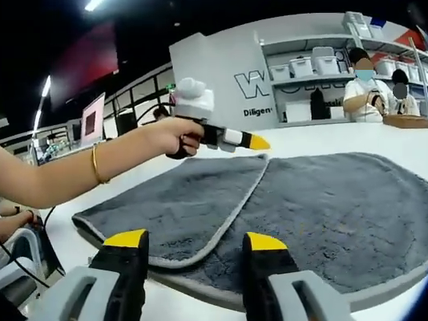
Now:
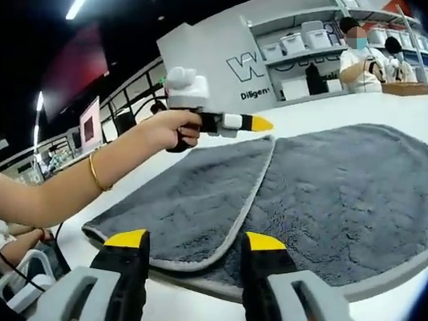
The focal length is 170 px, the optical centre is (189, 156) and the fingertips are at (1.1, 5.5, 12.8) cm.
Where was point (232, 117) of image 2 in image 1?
[233, 133]
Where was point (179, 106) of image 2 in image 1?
[185, 115]
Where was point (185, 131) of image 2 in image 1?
[187, 139]
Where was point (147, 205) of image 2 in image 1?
[137, 205]
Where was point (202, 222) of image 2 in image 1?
[188, 226]
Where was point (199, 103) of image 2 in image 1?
[205, 115]
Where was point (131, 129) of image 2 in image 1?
[134, 130]
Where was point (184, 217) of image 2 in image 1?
[172, 220]
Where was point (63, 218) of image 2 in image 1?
[57, 203]
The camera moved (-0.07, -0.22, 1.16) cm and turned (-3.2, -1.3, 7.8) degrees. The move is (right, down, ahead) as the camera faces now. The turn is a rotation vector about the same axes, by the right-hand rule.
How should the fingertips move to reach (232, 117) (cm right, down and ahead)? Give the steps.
Same point in image 1: (233, 133)
Lens distortion: small
Corrected for the turn = (233, 133) rotated by (3.2, 1.3, -7.8) degrees = (233, 117)
Shift in x = 233 - 232 = 1 px, too small to triangulate
Estimated depth ~ 27.0 cm
Right of the camera ~ 7.0 cm
Down from the camera ~ -6.5 cm
From the fingertips = (right, down, depth) - fingertips = (7.0, -6.5, 27.0) - (1.1, 5.5, 12.8) = (5.9, -12.0, 14.2) cm
Between the fingers? no
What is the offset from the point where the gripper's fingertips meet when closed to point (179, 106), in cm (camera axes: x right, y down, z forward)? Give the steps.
Same point in image 1: (185, 115)
Lens distortion: small
Corrected for the turn = (185, 115) rotated by (3.2, 1.3, -7.8) degrees = (183, 106)
Shift in x = 183 - 179 = 4 px, too small to triangulate
Estimated depth ~ 26.8 cm
Right of the camera ~ -1.8 cm
Down from the camera ~ -8.2 cm
From the fingertips = (right, down, depth) - fingertips = (-1.8, -8.2, 26.8) - (1.1, 5.5, 12.8) = (-2.9, -13.7, 14.0) cm
Between the fingers? no
